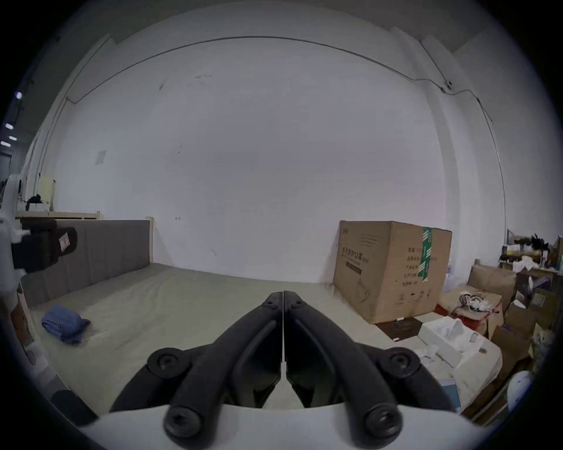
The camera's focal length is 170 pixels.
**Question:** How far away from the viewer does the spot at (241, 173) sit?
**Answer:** approx. 1.18 m

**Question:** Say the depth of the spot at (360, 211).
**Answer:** approx. 1.23 m

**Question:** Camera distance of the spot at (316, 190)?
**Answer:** approx. 1.21 m

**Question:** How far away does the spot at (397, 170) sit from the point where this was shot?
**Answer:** approx. 1.22 m

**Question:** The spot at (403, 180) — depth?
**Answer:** approx. 1.22 m

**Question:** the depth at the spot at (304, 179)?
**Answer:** approx. 1.21 m

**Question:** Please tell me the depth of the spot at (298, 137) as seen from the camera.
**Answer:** approx. 1.19 m

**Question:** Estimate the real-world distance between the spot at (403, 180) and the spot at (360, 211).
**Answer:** approx. 0.56 m

